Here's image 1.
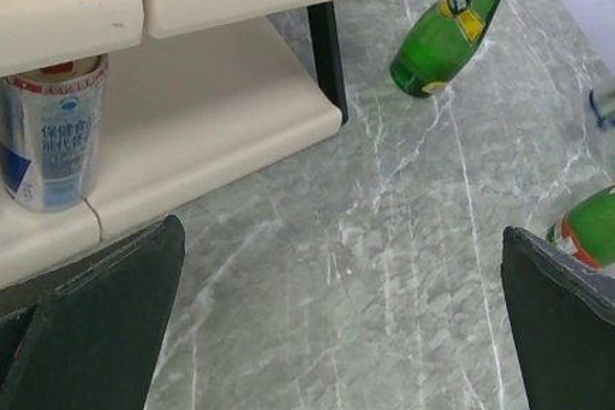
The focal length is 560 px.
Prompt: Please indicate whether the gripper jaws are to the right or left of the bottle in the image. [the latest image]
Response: left

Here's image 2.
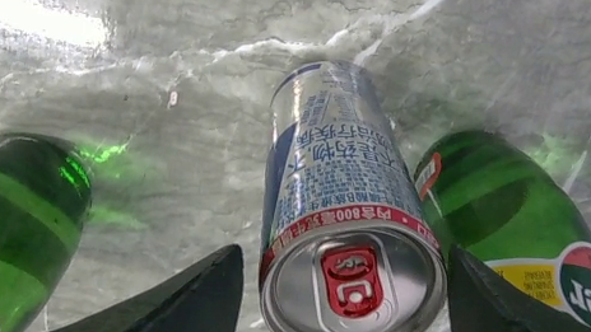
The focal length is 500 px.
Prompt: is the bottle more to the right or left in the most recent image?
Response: right

